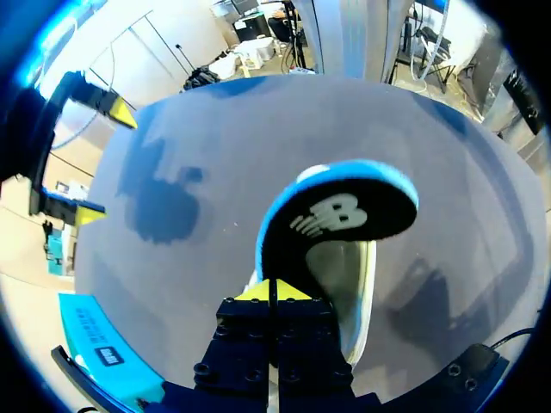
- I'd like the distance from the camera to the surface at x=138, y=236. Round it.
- approximately 27 cm
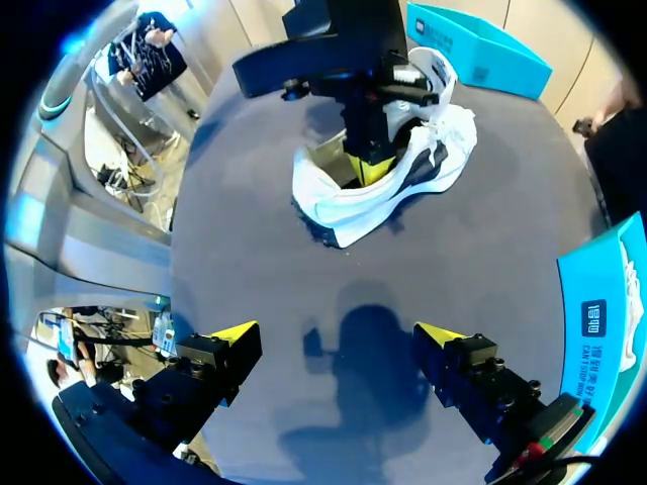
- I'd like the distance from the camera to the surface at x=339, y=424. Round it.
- approximately 20 cm
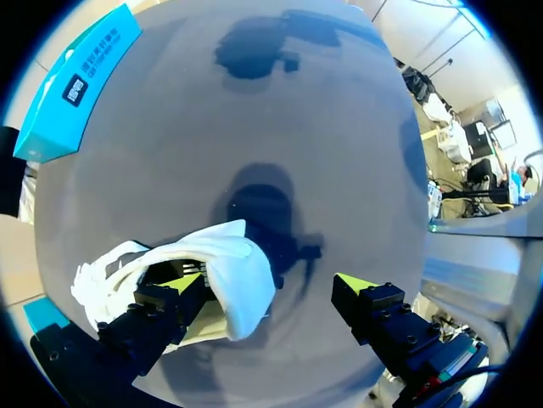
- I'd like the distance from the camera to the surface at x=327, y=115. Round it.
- approximately 21 cm
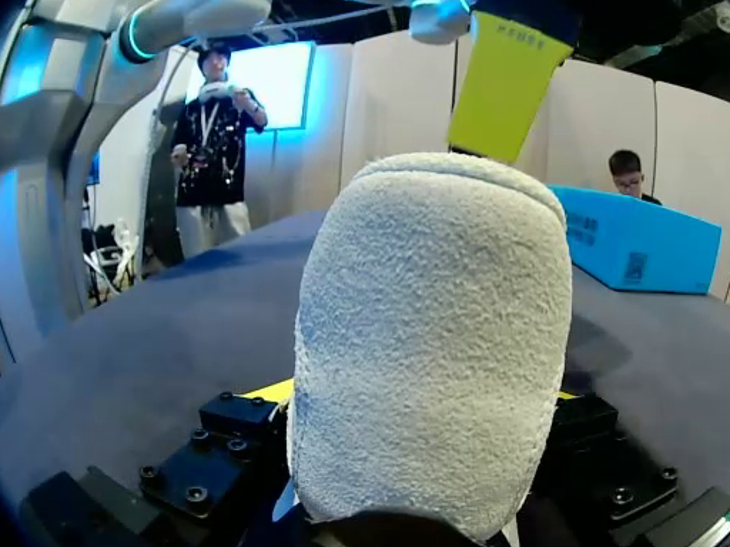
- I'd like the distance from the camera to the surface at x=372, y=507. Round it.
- approximately 5 cm
